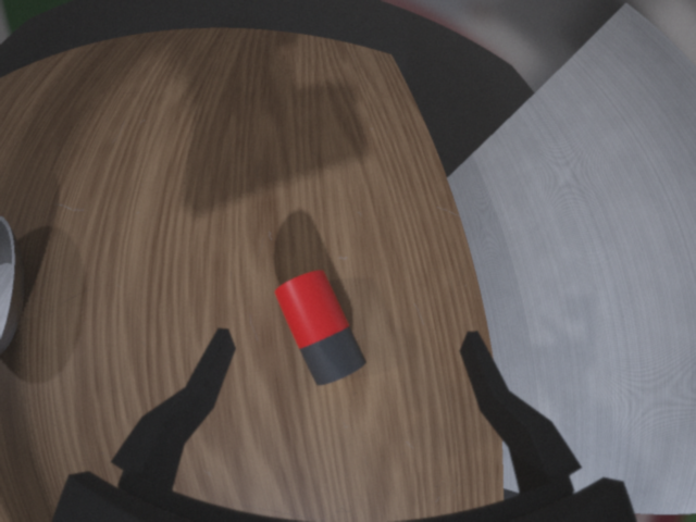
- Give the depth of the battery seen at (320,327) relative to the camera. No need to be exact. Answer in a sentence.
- The distance between the lens and the battery seen at (320,327) is 14 cm.
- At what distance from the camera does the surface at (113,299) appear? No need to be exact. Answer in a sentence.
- The surface at (113,299) sits 13 cm from the camera.
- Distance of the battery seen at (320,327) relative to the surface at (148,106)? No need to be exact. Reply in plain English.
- Straight-line distance, the surface at (148,106) to the battery seen at (320,327): 26 cm.
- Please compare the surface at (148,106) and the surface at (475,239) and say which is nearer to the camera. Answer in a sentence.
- Comparing the surface at (148,106) with the surface at (475,239), the nearer to the camera is the surface at (148,106).
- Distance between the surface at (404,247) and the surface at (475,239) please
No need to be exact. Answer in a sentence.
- In the real scene, the surface at (404,247) and the surface at (475,239) are separated by 53 cm, point to point.
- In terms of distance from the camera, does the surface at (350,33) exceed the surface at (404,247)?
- yes
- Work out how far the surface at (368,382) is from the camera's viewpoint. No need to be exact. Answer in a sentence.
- From the viewpoint of this photo, the surface at (368,382) is 17 cm away.
